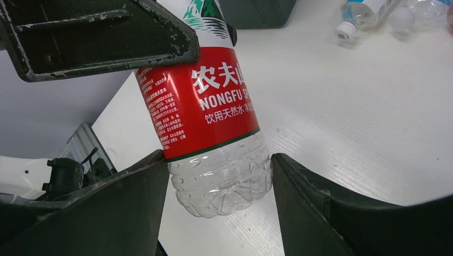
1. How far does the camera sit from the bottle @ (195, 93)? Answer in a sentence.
Along the camera's viewing axis, the bottle @ (195, 93) is 4.5 inches out.
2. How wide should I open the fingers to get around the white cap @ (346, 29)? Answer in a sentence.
The white cap @ (346, 29) is approximately 1.2 inches in width.
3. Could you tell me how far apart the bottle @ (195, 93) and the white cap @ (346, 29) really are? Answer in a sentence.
As the crow flies, the bottle @ (195, 93) to the white cap @ (346, 29) is 13.9 inches.
